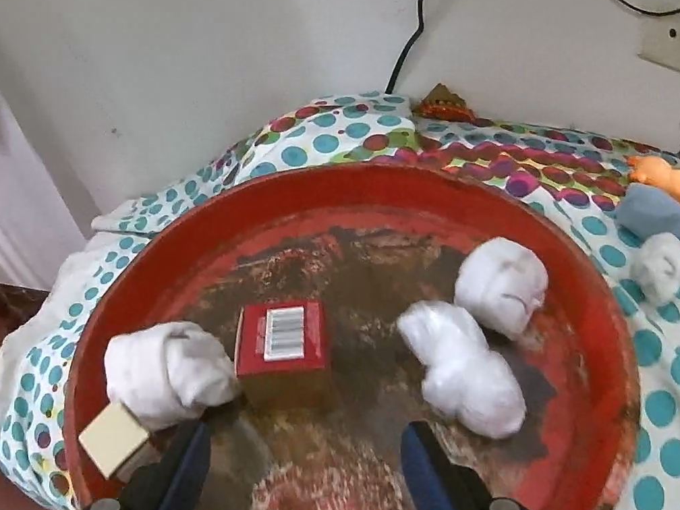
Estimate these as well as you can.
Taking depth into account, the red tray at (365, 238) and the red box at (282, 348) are 14.1cm apart.
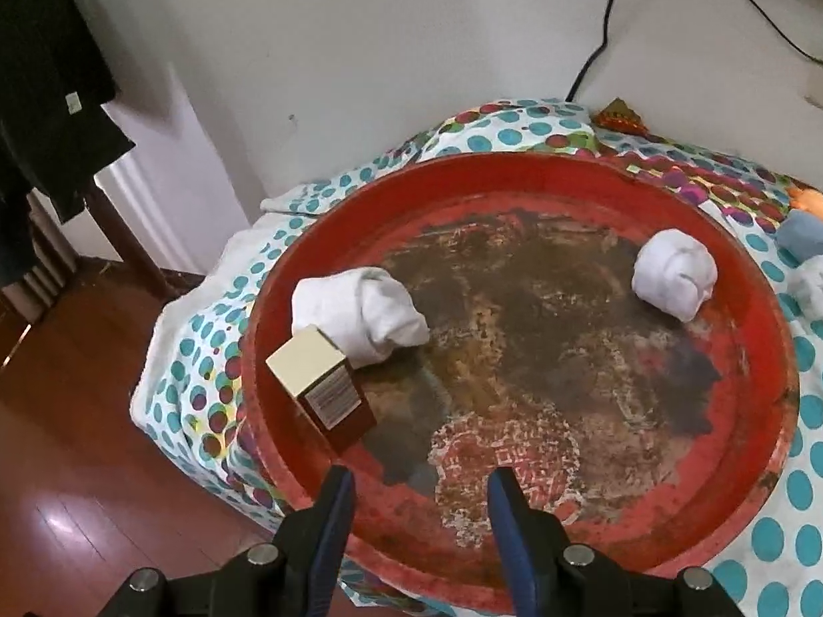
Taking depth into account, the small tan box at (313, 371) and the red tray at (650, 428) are 17.0cm apart.
